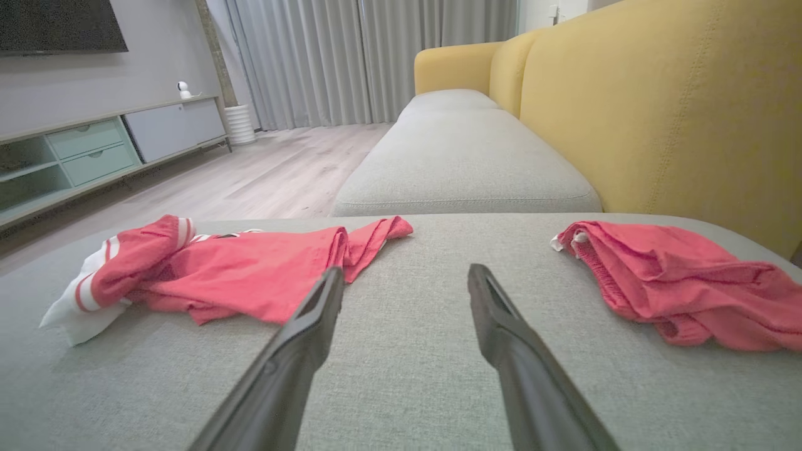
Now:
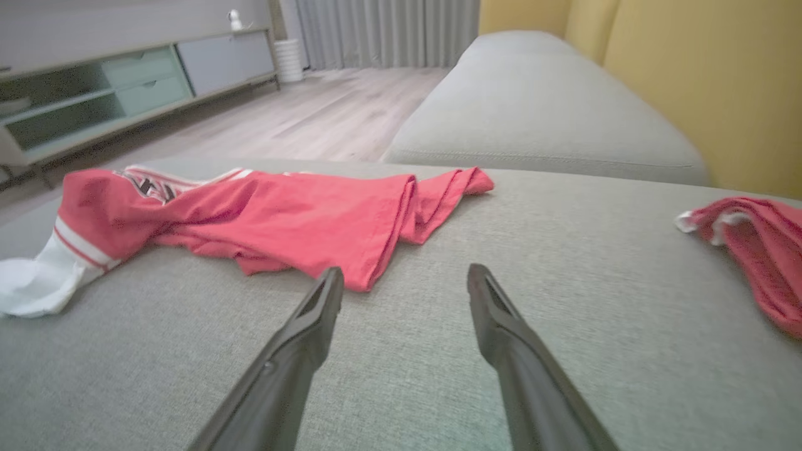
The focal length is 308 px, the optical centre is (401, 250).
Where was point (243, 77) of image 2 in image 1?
[194, 142]
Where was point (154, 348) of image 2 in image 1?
[117, 396]
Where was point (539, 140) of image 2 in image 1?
[459, 186]
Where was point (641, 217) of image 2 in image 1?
[526, 242]
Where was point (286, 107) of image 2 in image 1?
[239, 167]
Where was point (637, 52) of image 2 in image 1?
[541, 105]
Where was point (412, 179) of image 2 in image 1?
[341, 230]
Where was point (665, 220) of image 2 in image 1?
[544, 243]
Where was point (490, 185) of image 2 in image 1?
[409, 229]
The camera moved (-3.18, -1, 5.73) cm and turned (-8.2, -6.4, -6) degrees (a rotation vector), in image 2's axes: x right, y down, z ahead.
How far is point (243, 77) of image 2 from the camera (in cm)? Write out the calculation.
Match in image 1: (194, 142)
Lens distortion: small
Corrected for the turn = (194, 142) rotated by (8.2, 6.4, 6) degrees = (243, 79)
Disparity in y = 79 − 77 = 2 px, too small to triangulate
Depth by eye ≈ 236.0 cm
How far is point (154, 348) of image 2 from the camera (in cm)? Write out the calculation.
Match in image 1: (117, 396)
Lens distortion: too large to triangulate
Depth by eye ≈ 19.5 cm
